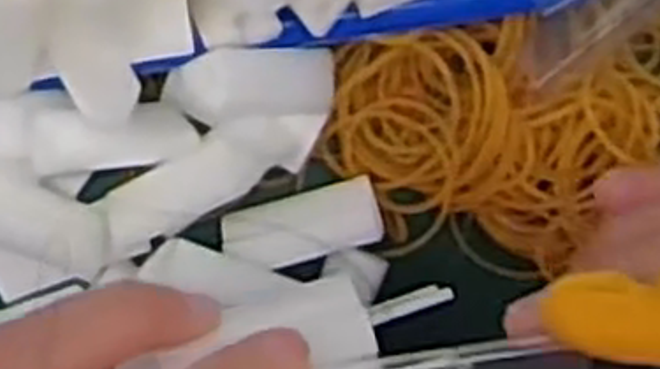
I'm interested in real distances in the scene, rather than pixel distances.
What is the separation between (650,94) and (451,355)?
0.152 metres

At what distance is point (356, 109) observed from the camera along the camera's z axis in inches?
15.10

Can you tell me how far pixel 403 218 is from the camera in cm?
39.0

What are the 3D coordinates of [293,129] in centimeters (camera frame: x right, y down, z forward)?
(-1.0, -1.6, 36.9)

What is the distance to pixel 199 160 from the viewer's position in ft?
1.146

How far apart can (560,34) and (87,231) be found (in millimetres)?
147

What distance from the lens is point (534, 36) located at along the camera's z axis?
382 mm

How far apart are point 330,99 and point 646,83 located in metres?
0.095

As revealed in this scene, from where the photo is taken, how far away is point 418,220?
1.284 feet

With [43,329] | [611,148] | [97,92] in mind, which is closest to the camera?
[43,329]

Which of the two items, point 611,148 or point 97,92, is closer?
point 97,92

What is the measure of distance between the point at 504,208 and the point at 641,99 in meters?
0.050

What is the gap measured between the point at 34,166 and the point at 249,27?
6.9 centimetres

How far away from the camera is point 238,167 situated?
349 millimetres

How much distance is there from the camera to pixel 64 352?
0.841 ft

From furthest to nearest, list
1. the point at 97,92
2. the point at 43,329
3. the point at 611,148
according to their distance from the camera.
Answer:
the point at 611,148 > the point at 97,92 > the point at 43,329

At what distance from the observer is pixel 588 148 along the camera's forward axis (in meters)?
0.384

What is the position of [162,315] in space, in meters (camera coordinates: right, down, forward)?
(-0.034, 0.027, 0.267)

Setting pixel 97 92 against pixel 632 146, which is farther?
pixel 632 146

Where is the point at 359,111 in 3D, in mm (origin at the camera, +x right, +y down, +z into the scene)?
(9, -21, 384)

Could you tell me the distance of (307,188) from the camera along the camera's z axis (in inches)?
15.28

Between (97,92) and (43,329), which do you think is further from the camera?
(97,92)
